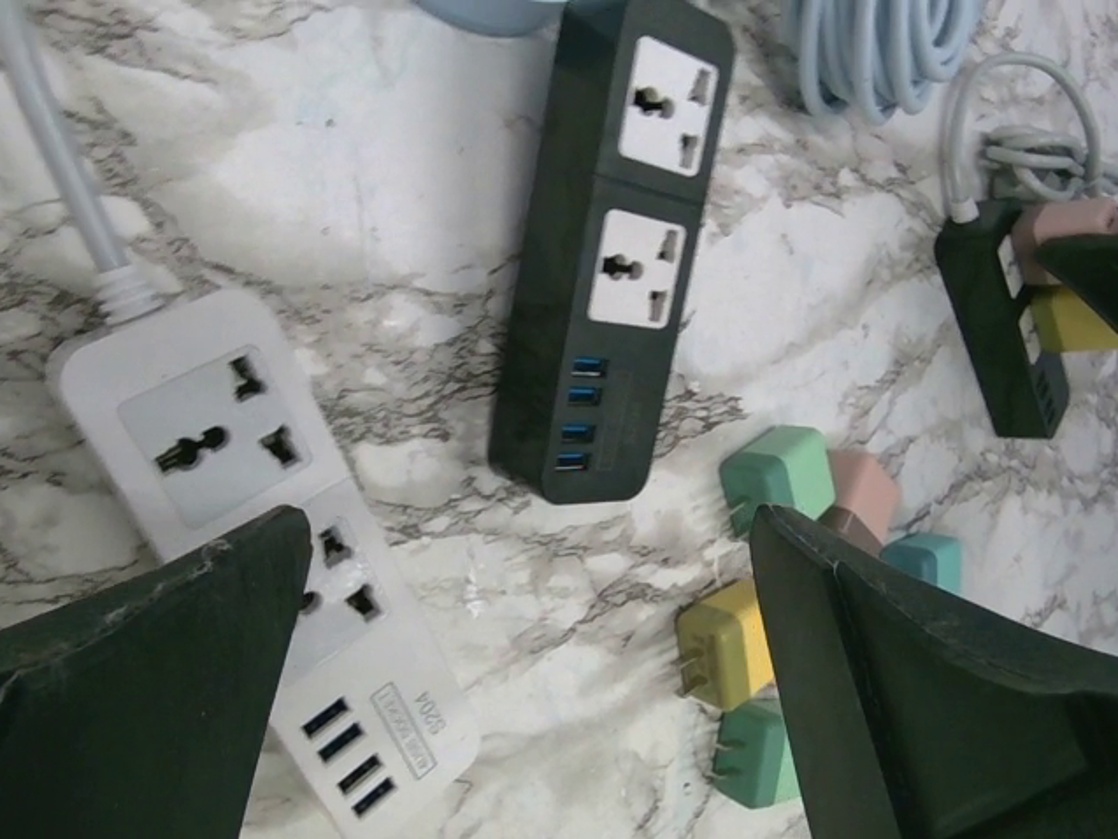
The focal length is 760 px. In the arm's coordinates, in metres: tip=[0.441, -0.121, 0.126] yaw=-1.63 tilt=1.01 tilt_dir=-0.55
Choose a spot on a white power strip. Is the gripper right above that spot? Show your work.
White power strip: at (183, 390)
Spot straight below the gripper: (333, 480)
Offset right in the picture ≈ -0.049 m
Offset up in the picture ≈ 0.026 m
Picture right, in the arm's axes = (cos(yaw), sin(yaw)) = (cos(-1.63), sin(-1.63)) = (-0.059, -0.998)
Picture up, in the arm's axes = (-sin(yaw), cos(yaw)) = (0.998, -0.059)
Move = offset right × picture right + offset up × picture up = -0.049 × (-0.059, -0.998) + 0.026 × (0.998, -0.059) = (0.029, 0.047) m
Goal = tip + move = (0.441, -0.121) + (0.029, 0.047) = (0.470, -0.074) m
Length of the move = √(0.029² + 0.047²) = 0.055 m
Lined up (within 0.02 m)? 0.055 ≥ 0.02, so no
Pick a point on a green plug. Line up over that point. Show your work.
Green plug: at (778, 471)
Spot straight below the gripper: (333, 480)
Offset right in the picture ≈ 0.185 m
Offset up in the picture ≈ -0.006 m
Picture right, in the arm's axes = (cos(yaw), sin(yaw)) = (cos(-1.63), sin(-1.63)) = (-0.059, -0.998)
Picture up, in the arm's axes = (-sin(yaw), cos(yaw)) = (0.998, -0.059)
Move = offset right × picture right + offset up × picture up = 0.185 × (-0.059, -0.998) + (-0.006) × (0.998, -0.059) = (-0.017, -0.184) m
Goal = tip + move = (0.441, -0.121) + (-0.017, -0.184) = (0.424, -0.305) m
Length of the move = √((-0.017)² + (-0.184)²) = 0.185 m
Lined up already (within 0.02 m)? 0.185 ≥ 0.02, so no
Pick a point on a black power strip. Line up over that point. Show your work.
Black power strip: at (643, 62)
Spot straight below the gripper: (333, 480)
Offset right in the picture ≈ 0.069 m
Offset up in the picture ≈ 0.122 m
Picture right, in the arm's axes = (cos(yaw), sin(yaw)) = (cos(-1.63), sin(-1.63)) = (-0.059, -0.998)
Picture up, in the arm's axes = (-sin(yaw), cos(yaw)) = (0.998, -0.059)
Move = offset right × picture right + offset up × picture up = 0.069 × (-0.059, -0.998) + 0.122 × (0.998, -0.059) = (0.118, -0.076) m
Goal = tip + move = (0.441, -0.121) + (0.118, -0.076) = (0.559, -0.197) m
Length of the move = √(0.118² + (-0.076)²) = 0.140 m
Lined up already (within 0.02 m)? 0.140 ≥ 0.02, so no
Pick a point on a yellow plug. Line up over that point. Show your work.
Yellow plug: at (720, 629)
Spot straight below the gripper: (333, 480)
Offset right in the picture ≈ 0.157 m
Offset up in the picture ≈ -0.071 m
Picture right, in the arm's axes = (cos(yaw), sin(yaw)) = (cos(-1.63), sin(-1.63)) = (-0.059, -0.998)
Picture up, in the arm's axes = (-sin(yaw), cos(yaw)) = (0.998, -0.059)
Move = offset right × picture right + offset up × picture up = 0.157 × (-0.059, -0.998) + (-0.071) × (0.998, -0.059) = (-0.080, -0.152) m
Goal = tip + move = (0.441, -0.121) + (-0.080, -0.152) = (0.361, -0.273) m
Length of the move = √((-0.080)² + (-0.152)²) = 0.172 m
Lined up already (within 0.02 m)? 0.172 ≥ 0.02, so no
